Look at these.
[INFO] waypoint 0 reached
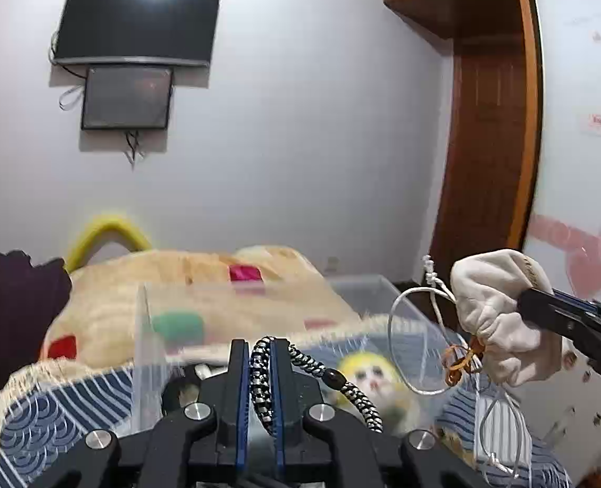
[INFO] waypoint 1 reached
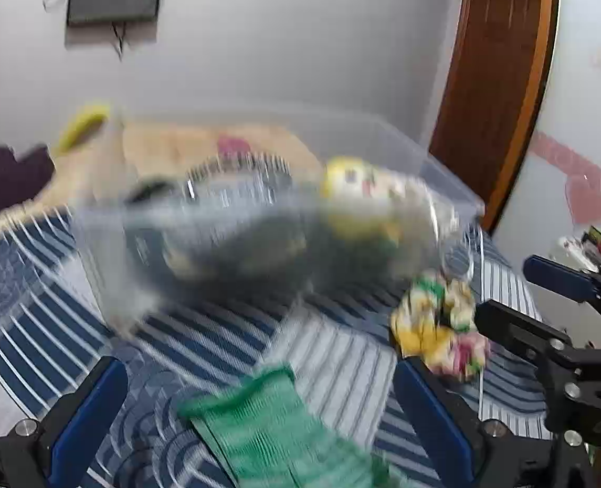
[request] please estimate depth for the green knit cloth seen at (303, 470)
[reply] 112 mm
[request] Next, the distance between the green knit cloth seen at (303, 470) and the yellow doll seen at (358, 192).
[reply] 146 mm
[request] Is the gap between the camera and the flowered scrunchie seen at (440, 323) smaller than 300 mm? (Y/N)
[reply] Y
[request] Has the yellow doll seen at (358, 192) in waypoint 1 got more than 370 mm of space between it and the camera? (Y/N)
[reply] N
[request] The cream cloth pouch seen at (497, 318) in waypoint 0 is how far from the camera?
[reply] 154 mm
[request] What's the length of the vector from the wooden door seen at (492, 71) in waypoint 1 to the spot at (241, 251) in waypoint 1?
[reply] 2261 mm
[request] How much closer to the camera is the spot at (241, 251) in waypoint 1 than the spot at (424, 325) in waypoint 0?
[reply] 127 mm
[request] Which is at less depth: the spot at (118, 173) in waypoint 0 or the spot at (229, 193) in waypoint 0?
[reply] the spot at (118, 173) in waypoint 0
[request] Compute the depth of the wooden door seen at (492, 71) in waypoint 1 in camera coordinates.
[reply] 1611 mm
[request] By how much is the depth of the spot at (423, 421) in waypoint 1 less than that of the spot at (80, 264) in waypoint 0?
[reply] 1199 mm
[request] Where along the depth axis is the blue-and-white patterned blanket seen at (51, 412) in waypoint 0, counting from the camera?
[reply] 178 mm
